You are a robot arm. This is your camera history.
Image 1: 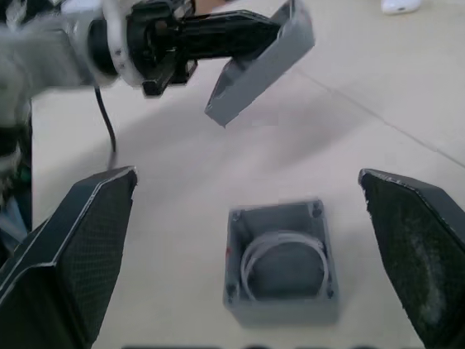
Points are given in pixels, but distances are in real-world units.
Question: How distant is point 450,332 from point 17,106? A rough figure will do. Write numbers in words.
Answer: thirty centimetres

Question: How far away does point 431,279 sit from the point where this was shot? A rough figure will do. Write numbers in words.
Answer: seven centimetres

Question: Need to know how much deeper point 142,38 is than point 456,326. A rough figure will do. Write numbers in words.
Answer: sixteen centimetres

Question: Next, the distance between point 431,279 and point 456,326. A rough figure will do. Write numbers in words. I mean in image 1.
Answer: one centimetre

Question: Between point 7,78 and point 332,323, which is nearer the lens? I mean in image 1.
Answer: point 332,323

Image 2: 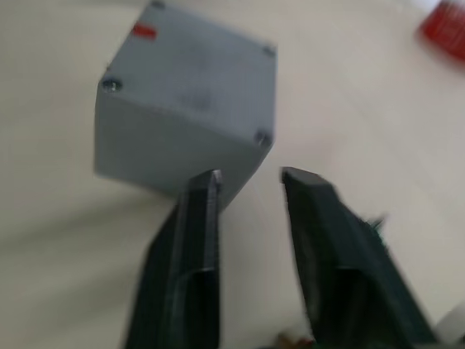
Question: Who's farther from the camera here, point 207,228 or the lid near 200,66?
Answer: the lid near 200,66

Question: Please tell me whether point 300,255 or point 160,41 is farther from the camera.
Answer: point 160,41

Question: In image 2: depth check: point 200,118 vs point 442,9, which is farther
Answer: point 442,9

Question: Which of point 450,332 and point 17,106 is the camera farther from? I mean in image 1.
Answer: point 17,106

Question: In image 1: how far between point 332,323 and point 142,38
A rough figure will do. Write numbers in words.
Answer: twenty-three centimetres

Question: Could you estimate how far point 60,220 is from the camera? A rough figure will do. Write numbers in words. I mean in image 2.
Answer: thirteen centimetres

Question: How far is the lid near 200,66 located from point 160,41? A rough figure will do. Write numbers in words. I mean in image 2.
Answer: two centimetres

